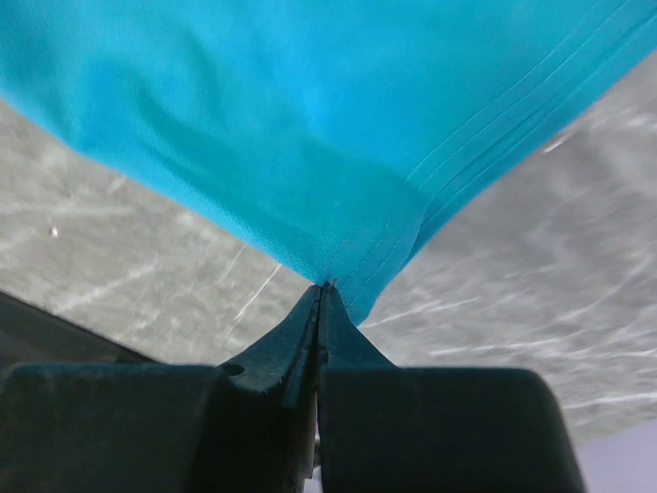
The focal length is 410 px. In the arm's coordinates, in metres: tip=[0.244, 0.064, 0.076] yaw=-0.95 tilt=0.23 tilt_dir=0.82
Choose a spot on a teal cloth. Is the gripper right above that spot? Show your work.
Teal cloth: pixel (326, 128)
Spot straight below the gripper: (331, 211)
Gap right in the picture ~ -0.003 m
Gap up in the picture ~ 0.038 m
Picture right, in the arm's axes = (cos(yaw), sin(yaw)) = (cos(-0.95), sin(-0.95)) = (0.582, -0.813)
Picture up, in the arm's axes = (-sin(yaw), cos(yaw)) = (0.813, 0.582)
Move = gap right * picture right + gap up * picture up = -0.003 * (0.582, -0.813) + 0.038 * (0.813, 0.582) = (0.029, 0.025) m
Target = tip + move = (0.244, 0.064) + (0.029, 0.025) = (0.273, 0.089) m
Length of the move = sqrt(0.029**2 + 0.025**2) = 0.038 m
Lined up (within 0.02 m)? 0.038 >= 0.02, so no
